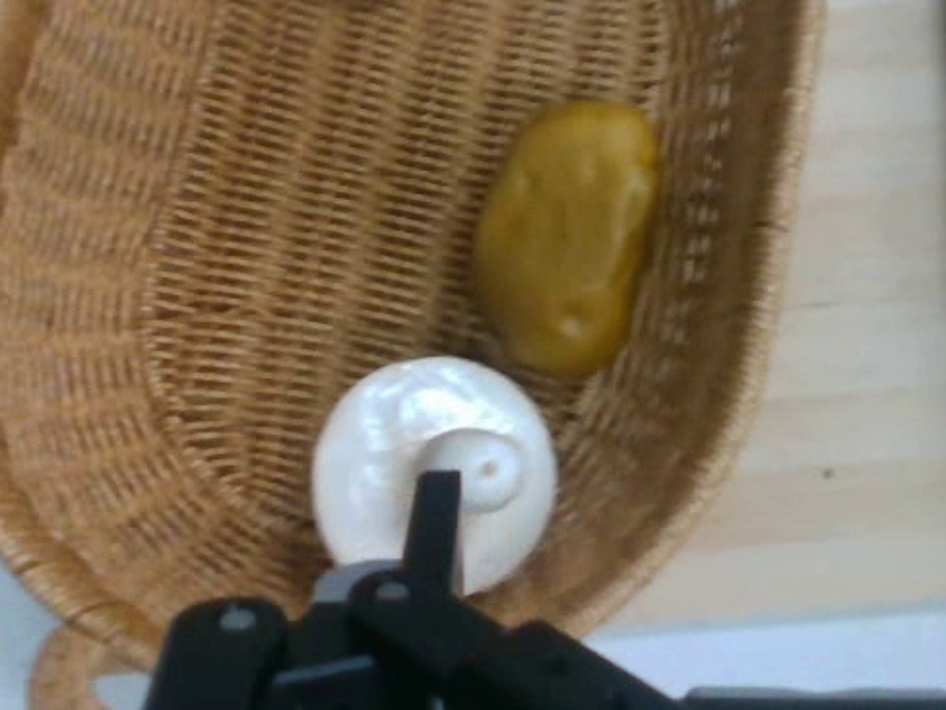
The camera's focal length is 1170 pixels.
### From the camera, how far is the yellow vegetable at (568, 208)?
It's roughly 0.369 metres from the lens.

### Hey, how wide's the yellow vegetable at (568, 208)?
Approximately 0.053 metres.

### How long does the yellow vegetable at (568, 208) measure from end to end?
Roughly 0.089 metres.

